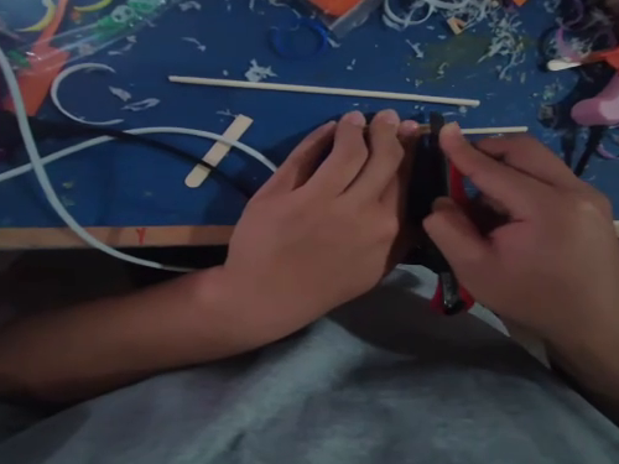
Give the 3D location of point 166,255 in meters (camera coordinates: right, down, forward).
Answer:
(-0.089, 0.018, 0.251)

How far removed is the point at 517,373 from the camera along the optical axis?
24.8 centimetres

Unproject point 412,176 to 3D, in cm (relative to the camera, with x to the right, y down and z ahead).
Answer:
(6.4, -4.6, 23.8)

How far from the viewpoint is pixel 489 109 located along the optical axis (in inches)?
9.66

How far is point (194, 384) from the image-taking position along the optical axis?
22.2 centimetres

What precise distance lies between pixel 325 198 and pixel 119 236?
0.130 meters

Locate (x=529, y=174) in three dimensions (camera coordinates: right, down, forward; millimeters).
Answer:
(111, -39, 192)

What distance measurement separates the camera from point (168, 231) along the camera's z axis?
24.0 cm

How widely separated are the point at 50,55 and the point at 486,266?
27.7cm

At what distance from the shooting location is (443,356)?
27.2cm

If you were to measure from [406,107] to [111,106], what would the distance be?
0.586 feet

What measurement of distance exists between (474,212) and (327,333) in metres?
0.137

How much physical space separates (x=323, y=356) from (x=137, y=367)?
10.6 cm

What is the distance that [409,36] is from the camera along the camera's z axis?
231mm

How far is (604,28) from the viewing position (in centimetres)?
24.5

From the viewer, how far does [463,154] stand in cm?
20.6

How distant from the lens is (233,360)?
0.239m
